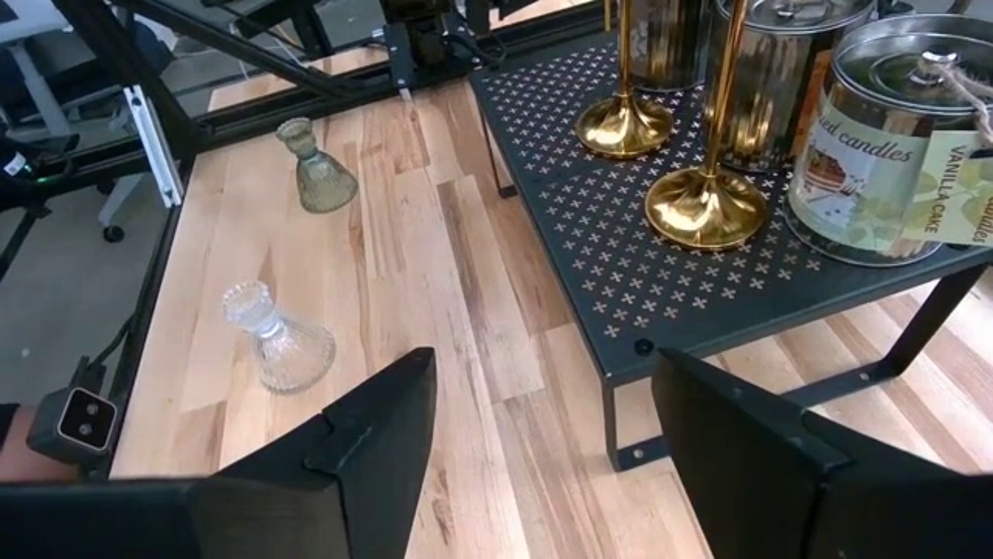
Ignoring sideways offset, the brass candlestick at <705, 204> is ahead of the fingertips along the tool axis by 0.182 m.
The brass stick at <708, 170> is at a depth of 0.277 m.
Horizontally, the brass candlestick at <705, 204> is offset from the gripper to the right.
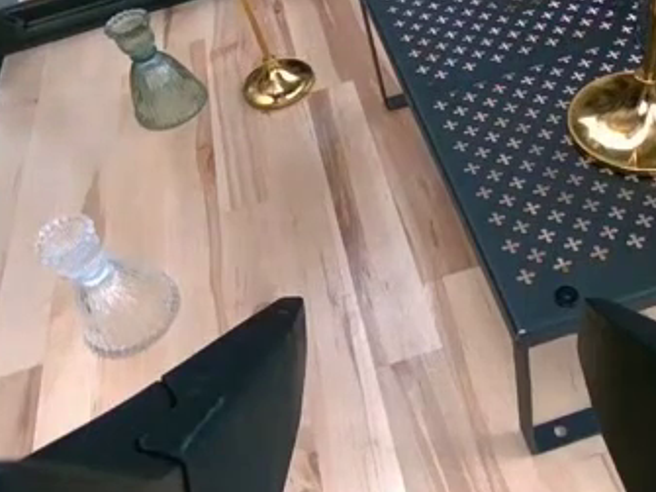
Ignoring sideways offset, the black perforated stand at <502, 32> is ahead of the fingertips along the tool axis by 0.277 m.
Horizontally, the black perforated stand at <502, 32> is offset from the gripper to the right.
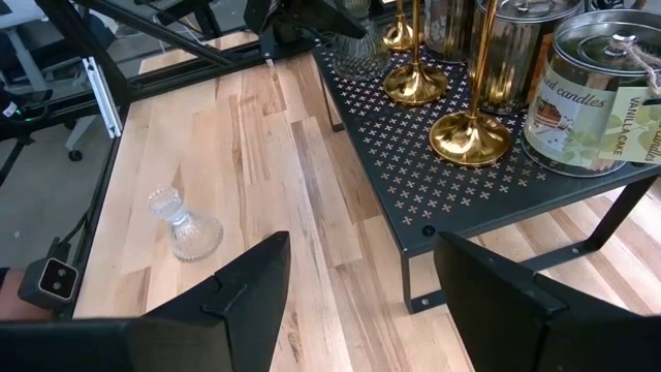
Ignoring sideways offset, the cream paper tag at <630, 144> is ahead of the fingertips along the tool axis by 0.107 m.
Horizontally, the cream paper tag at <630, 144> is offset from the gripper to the right.
